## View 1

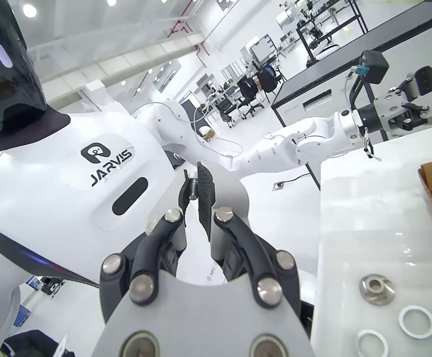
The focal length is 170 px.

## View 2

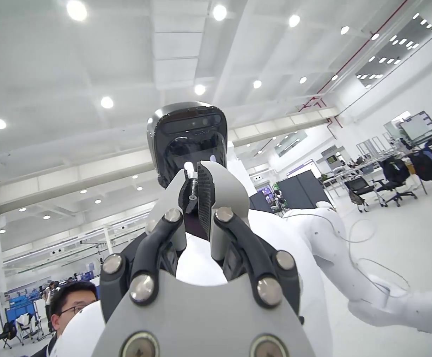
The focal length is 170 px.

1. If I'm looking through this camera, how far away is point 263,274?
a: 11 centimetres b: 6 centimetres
b: 6 centimetres
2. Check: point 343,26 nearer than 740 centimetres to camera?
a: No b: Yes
b: Yes
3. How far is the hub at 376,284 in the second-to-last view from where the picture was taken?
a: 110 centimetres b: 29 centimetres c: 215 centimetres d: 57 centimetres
b: 29 centimetres
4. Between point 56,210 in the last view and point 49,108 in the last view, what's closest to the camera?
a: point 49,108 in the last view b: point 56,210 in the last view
a: point 49,108 in the last view
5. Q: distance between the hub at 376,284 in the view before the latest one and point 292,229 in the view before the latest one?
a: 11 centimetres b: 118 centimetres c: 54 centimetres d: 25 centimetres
b: 118 centimetres
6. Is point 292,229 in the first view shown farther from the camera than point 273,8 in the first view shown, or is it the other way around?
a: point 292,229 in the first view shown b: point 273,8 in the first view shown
b: point 273,8 in the first view shown
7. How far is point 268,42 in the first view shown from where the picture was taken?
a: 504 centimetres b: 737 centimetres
a: 504 centimetres
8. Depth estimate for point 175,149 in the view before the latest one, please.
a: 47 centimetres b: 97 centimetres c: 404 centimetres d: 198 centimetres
a: 47 centimetres
